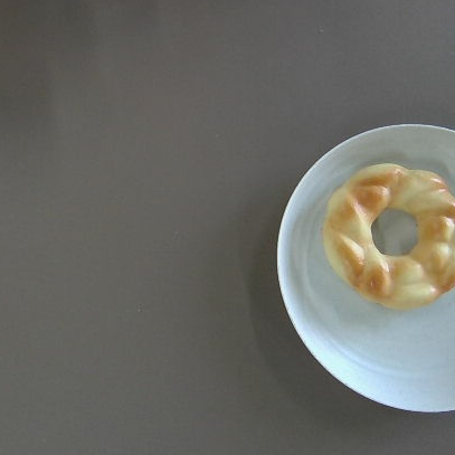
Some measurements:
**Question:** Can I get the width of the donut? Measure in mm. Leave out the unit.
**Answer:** 98

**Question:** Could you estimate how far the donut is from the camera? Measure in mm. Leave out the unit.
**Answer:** 355

